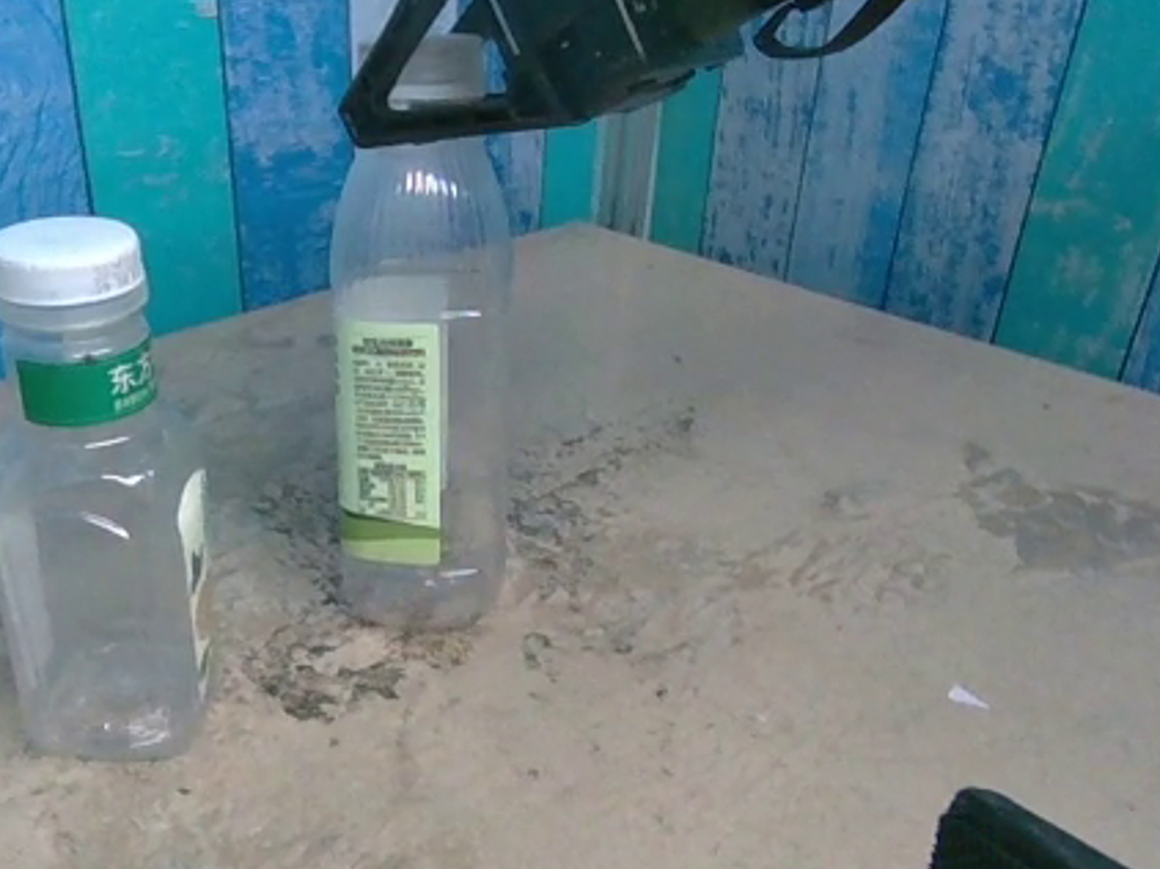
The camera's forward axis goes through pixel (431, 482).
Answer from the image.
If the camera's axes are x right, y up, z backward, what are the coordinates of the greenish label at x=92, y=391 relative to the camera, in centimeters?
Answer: (-9.0, 2.4, -28.5)
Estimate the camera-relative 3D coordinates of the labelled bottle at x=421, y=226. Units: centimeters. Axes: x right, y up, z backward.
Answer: (-0.3, 7.8, -32.8)
